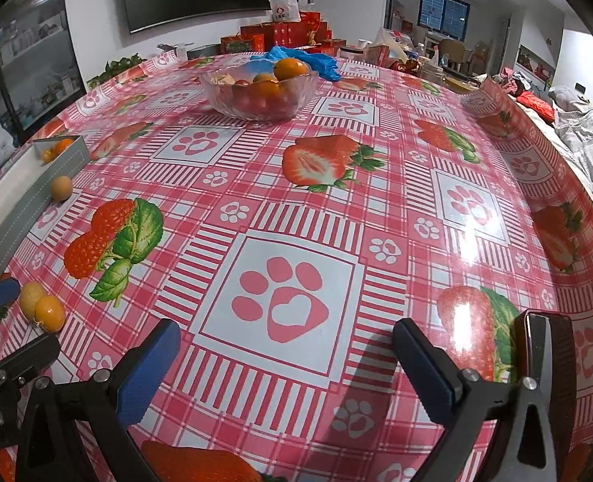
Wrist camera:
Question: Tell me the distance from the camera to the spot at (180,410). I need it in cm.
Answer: 8.5 cm

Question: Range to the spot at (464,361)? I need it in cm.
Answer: 10.0 cm

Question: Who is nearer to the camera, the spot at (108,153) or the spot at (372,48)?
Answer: the spot at (108,153)

